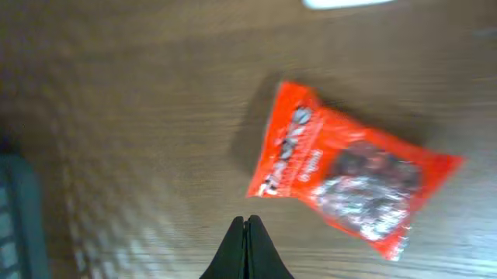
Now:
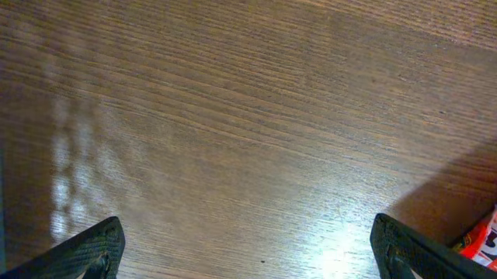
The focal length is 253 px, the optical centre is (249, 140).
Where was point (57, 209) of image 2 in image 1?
[72, 218]
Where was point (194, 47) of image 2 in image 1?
[119, 88]
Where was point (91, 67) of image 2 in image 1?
[72, 119]
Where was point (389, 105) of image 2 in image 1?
[241, 80]
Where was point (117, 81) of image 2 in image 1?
[86, 122]
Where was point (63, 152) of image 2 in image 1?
[68, 176]
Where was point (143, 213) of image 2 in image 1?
[119, 207]
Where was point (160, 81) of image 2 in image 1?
[107, 114]
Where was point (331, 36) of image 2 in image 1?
[188, 52]
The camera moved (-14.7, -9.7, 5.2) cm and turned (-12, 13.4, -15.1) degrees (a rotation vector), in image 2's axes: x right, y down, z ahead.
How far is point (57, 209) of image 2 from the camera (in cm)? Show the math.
Match in image 1: (72, 218)
Lens distortion: small
With the camera's turn undone = (72, 218) rotated by (12, -13.4, 15.1) degrees = (-40, 108)
Parallax in y = 108 − 209 = -101 px
Pixels from centre = 108 − 140 = -32 px
Depth = (focal length × move down − pixels from centre × move ahead) ÷ parallax = (253 × (-9.7) − (-32) × 5.2) ÷ (-101) = (-2454.1 − (-166.4)) ÷ (-101) = -2287.7 ÷ (-101) = 22.7 cm
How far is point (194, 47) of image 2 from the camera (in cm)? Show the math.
Match in image 1: (119, 88)
Lens distortion: small
With the camera's turn undone = (119, 88) rotated by (12, -13.4, 15.1) degrees = (48, -36)
Parallax in x = 48 − 194 = -146 px
Pixels from centre = 48 − 249 = -201 px
Depth = (focal length × move right − pixels from centre × move ahead) ÷ parallax = (253 × (-14.7) − (-201) × 5.2) ÷ (-146) = (-3719.1 − (-1045.2)) ÷ (-146) = -2673.9 ÷ (-146) = 18.3 cm
